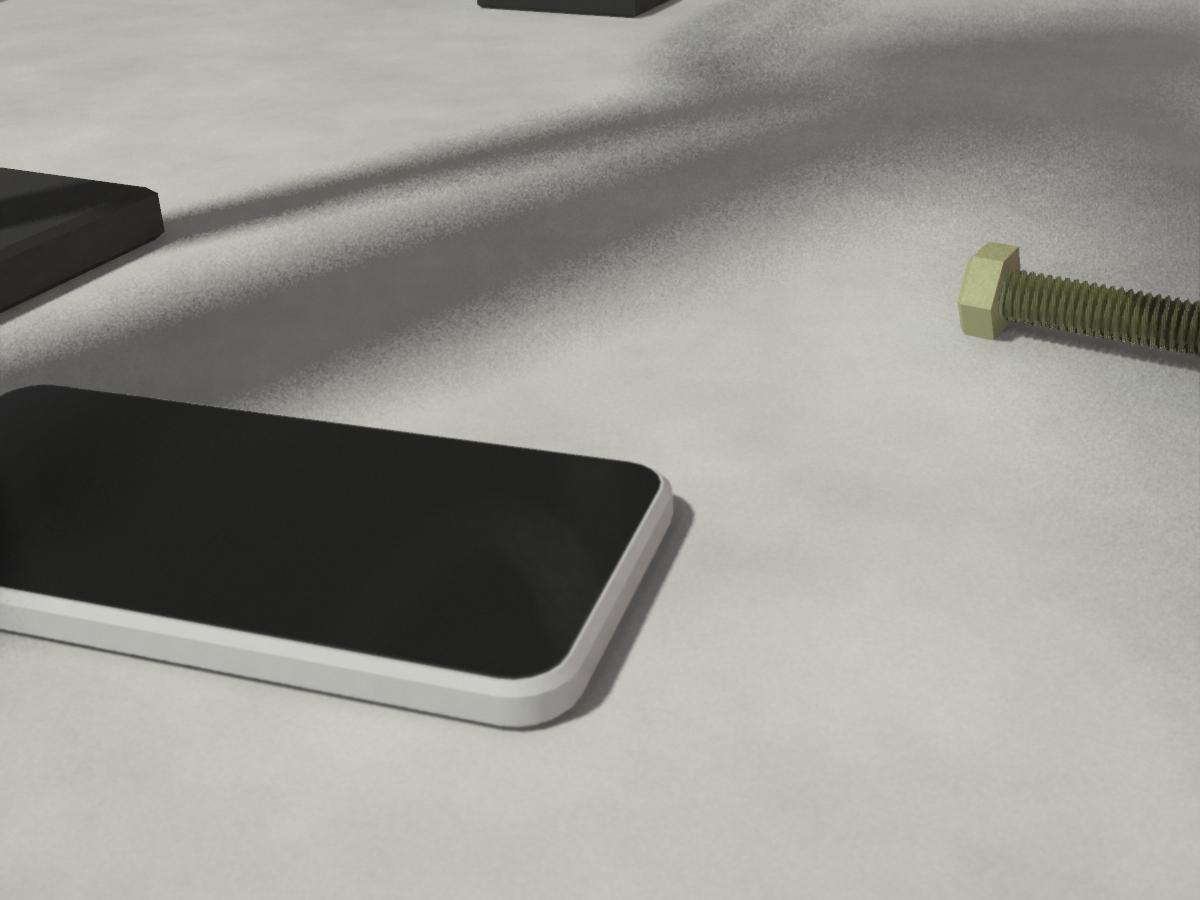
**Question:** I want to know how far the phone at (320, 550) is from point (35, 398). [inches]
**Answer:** 3.5

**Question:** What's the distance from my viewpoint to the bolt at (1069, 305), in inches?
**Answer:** 11.6

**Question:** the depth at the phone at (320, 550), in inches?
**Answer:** 8.7

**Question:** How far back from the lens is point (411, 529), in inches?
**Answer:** 8.9

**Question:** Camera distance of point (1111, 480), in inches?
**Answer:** 9.9

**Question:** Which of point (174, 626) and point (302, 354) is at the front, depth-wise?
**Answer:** point (174, 626)

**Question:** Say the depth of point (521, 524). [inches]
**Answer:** 8.9

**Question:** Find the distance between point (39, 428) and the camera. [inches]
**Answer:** 10.3

